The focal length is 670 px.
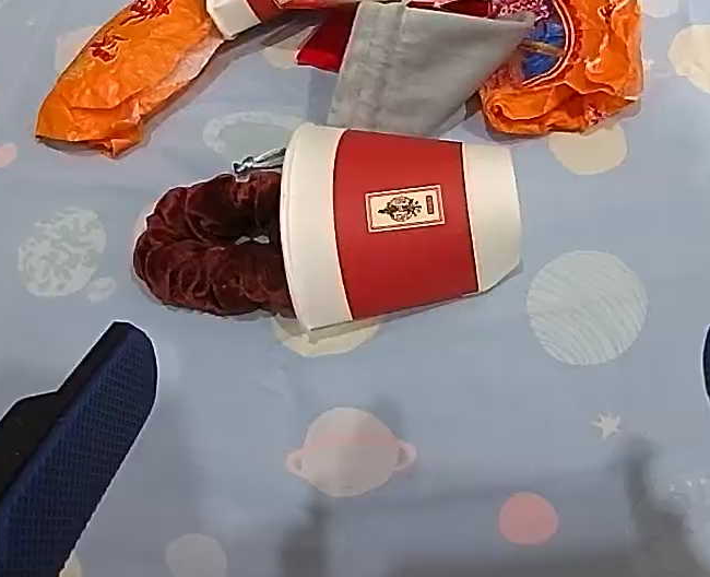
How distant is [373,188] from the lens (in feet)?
0.804

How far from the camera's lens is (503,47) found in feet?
0.911

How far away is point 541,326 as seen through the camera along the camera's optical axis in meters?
0.248

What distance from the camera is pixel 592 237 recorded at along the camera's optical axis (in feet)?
0.854

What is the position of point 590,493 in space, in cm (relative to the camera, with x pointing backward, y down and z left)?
(-21.8, 7.5, -7.8)

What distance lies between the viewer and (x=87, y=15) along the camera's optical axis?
15.53 inches

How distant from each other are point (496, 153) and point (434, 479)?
4.79 inches

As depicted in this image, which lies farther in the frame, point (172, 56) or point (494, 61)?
point (172, 56)

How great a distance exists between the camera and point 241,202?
10.89 inches

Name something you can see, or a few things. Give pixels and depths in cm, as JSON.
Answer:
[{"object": "bench", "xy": [641, 432], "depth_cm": 22.3}, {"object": "cup", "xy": [397, 227], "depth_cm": 24.1}, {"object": "dark red scrunchie", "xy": [203, 249], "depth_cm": 27.1}]

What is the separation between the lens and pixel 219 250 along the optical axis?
26.6cm

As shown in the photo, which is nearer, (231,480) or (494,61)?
(231,480)

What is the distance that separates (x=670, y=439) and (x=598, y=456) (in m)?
0.027

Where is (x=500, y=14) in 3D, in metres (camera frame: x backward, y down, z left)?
(-0.300, -0.131, -0.070)

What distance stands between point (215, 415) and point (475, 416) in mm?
98

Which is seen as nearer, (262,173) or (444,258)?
(444,258)

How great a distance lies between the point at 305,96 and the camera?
0.323 metres

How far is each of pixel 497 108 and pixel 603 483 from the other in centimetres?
16.0
